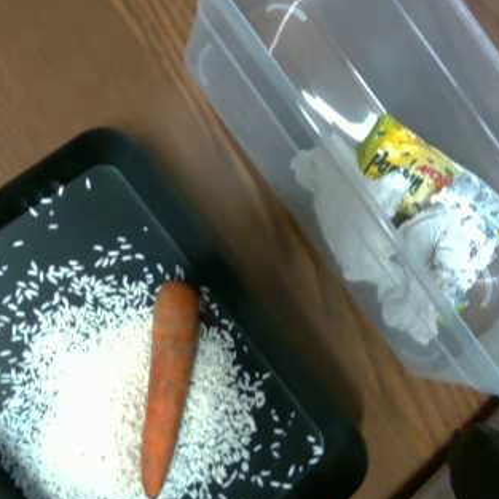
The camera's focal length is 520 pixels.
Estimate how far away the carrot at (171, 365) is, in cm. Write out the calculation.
True span ≈ 12.5 cm
Endpoints: (160, 490), (179, 282)
Span in pixels = √((179 - 160)² + (490 - 282)²) = 209 px
Distance = focal length · true span / span in pixels = 520 · 12.5 / 209 = 31.1 cm
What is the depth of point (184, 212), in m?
0.324
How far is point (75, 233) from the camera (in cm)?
32.6
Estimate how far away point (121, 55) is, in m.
0.351
